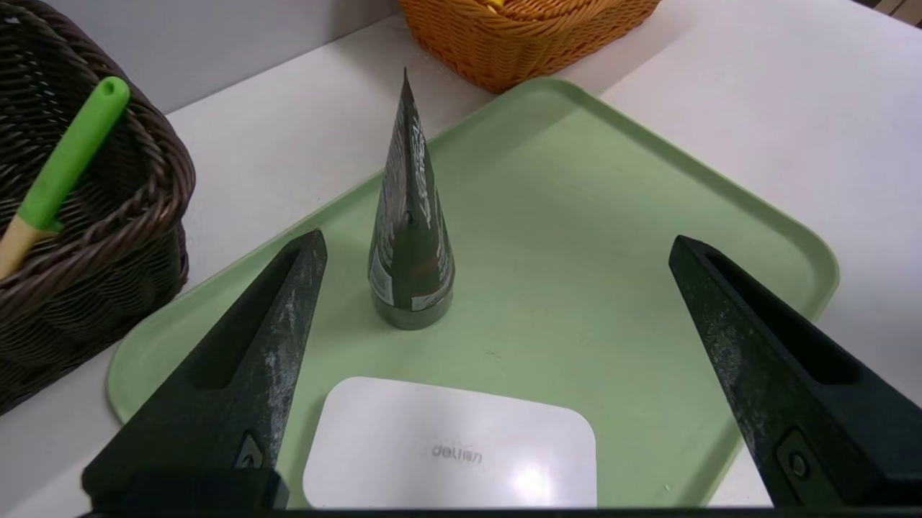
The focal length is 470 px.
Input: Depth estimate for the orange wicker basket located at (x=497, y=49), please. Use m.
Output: 0.337m
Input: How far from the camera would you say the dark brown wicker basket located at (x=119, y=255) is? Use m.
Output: 0.178m
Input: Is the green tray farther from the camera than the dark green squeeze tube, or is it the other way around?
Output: The green tray
